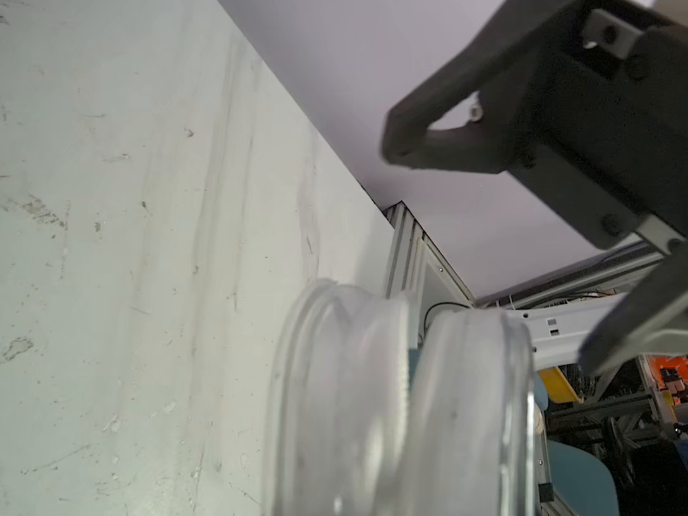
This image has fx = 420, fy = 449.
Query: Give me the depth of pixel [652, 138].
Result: about 12.6 centimeters
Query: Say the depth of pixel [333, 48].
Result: about 60.1 centimeters
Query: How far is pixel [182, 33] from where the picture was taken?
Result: about 47.5 centimeters
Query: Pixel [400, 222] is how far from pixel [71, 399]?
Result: about 51.6 centimeters
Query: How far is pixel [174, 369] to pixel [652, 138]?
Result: about 33.6 centimeters
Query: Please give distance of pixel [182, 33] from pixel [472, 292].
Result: about 65.0 centimeters
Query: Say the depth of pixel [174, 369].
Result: about 34.9 centimeters
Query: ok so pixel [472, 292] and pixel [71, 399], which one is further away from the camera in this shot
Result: pixel [472, 292]
